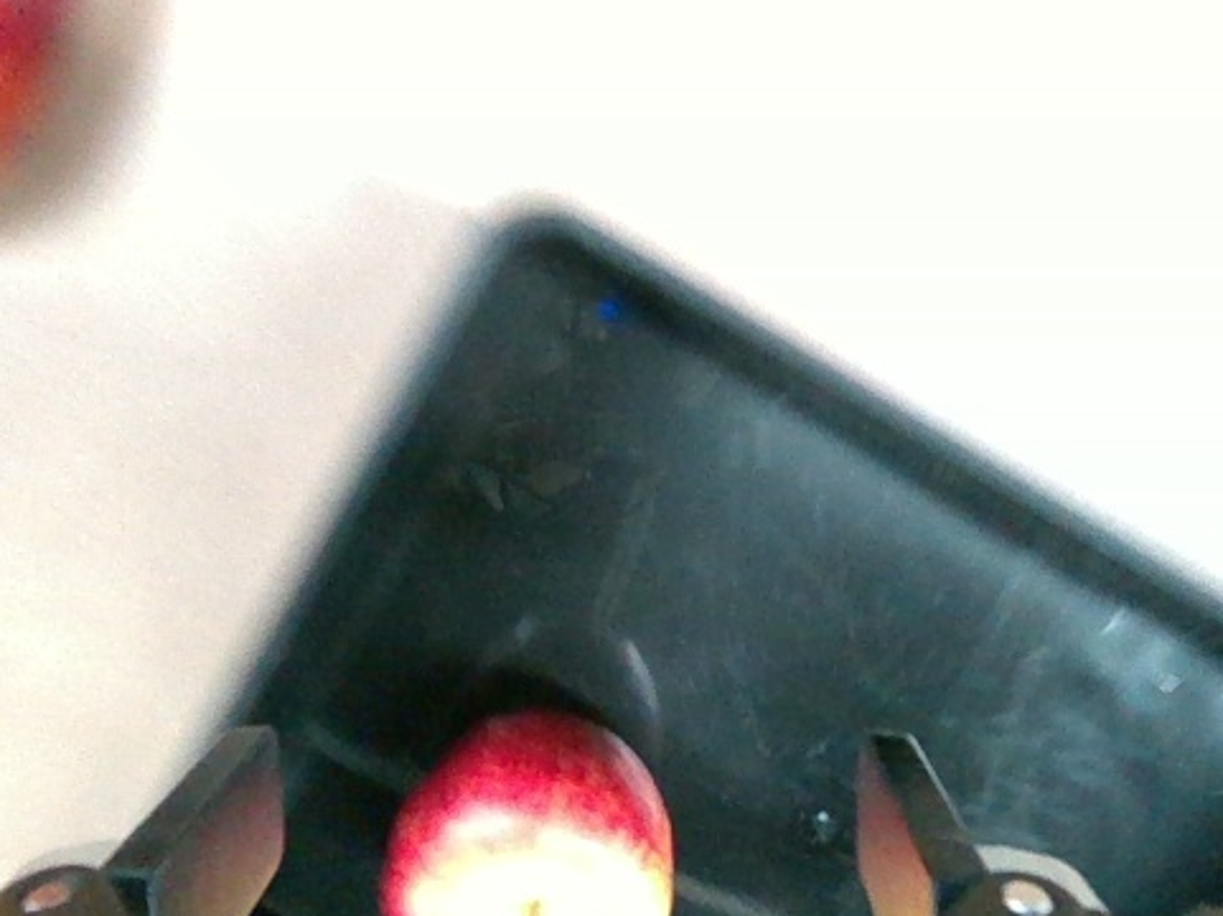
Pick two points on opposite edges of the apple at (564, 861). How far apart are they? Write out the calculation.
Actual span ≈ 7.2 cm
Opposite edges: (385, 861), (672, 861)
Span in the image = 672 − 385 = 287 px
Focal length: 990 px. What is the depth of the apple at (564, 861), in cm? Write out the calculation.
Depth = focal length × actual span / span in the image = 990 × 7.2 / 287 = 24.8 cm
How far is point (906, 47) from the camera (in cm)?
27.0
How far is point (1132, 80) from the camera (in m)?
0.270
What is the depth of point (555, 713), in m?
0.293
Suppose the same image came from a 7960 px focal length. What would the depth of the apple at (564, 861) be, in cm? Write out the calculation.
Depth = focal length × actual span / span in the image = 7960 × 7.2 / 287 = 199.7 cm
